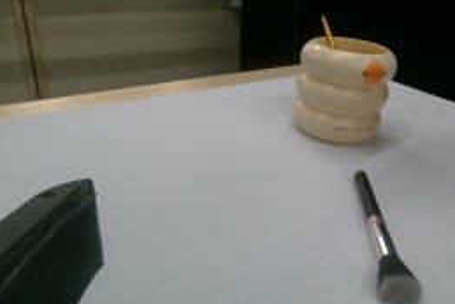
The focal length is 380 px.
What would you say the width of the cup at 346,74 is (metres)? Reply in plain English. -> A grasp on the cup at 346,74 requires a jaw opening of about 0.095 metres.
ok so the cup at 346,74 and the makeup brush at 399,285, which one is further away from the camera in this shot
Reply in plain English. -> In terms of distance to the camera, between the cup at 346,74 and the makeup brush at 399,285 the larger belongs to the cup.
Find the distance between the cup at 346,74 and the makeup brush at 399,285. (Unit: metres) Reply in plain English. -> Straight-line distance, the cup at 346,74 to the makeup brush at 399,285: 0.222 metres.
